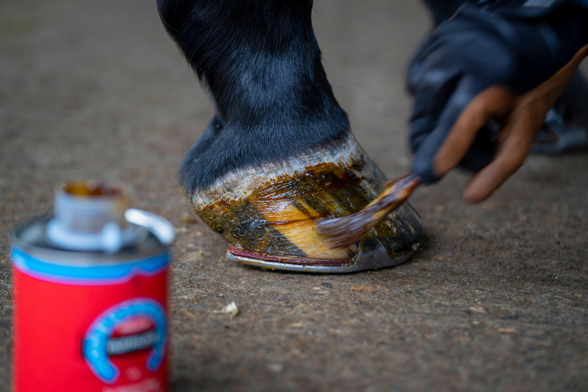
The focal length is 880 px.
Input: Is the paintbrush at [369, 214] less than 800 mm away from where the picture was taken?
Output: yes
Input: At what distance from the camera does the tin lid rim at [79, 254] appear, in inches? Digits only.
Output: 17.2
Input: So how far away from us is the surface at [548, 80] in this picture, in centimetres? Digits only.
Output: 55.1
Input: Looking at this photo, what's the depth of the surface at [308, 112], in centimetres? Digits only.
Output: 62.9
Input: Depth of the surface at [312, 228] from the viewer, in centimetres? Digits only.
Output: 62.2
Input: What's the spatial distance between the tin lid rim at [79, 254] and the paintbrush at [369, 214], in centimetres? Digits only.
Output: 21.6
